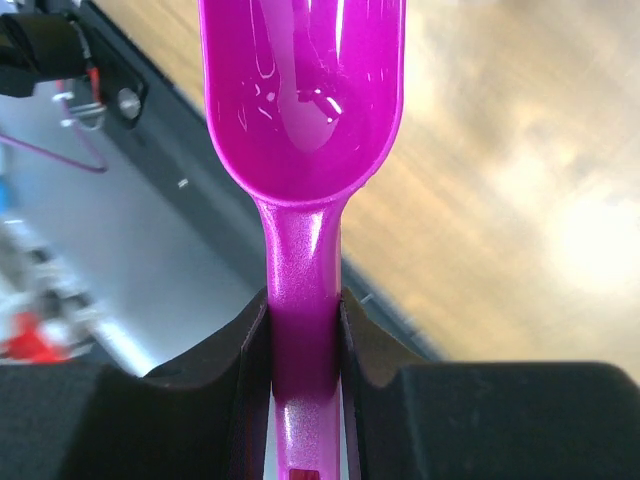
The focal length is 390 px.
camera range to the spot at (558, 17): 21.6cm
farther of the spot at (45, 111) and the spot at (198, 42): the spot at (45, 111)
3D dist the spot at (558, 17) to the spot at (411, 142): 11.2cm
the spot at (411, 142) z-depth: 29.0cm
